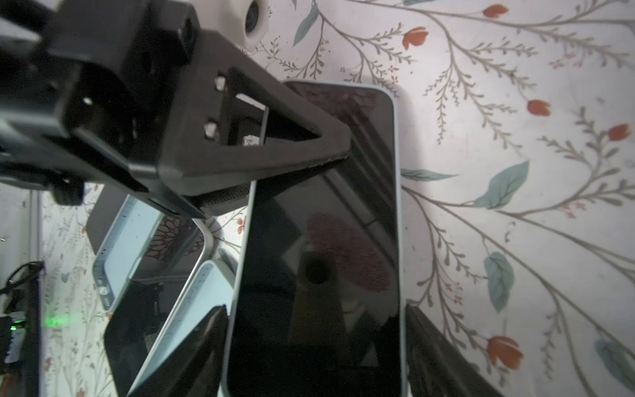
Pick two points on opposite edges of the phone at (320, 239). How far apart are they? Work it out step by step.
Actual size ≈ 6.9 cm
Edge pixels: (245, 239), (400, 239)
Apparent size = 400 − 245 = 155 px
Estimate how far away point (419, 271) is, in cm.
11.3
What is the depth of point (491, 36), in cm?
12.3
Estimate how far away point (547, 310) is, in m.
0.090
